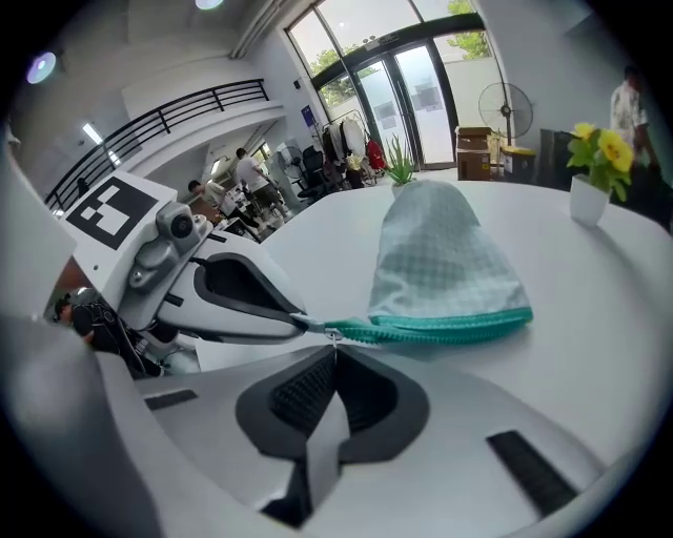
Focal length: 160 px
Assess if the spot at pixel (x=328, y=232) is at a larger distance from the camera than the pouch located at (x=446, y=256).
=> Yes.
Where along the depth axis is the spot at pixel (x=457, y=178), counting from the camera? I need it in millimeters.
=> The spot at pixel (x=457, y=178) sits 1806mm from the camera.
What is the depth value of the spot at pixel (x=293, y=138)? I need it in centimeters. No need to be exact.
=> Along the camera's viewing axis, the spot at pixel (x=293, y=138) is 324cm out.
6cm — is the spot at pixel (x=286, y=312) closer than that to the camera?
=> No.
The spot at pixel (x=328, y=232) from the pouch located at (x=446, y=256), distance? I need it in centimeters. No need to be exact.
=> The direct distance between the spot at pixel (x=328, y=232) and the pouch located at (x=446, y=256) works out to 24cm.
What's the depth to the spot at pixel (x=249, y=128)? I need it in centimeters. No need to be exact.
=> The distance from the camera to the spot at pixel (x=249, y=128) is 285cm.
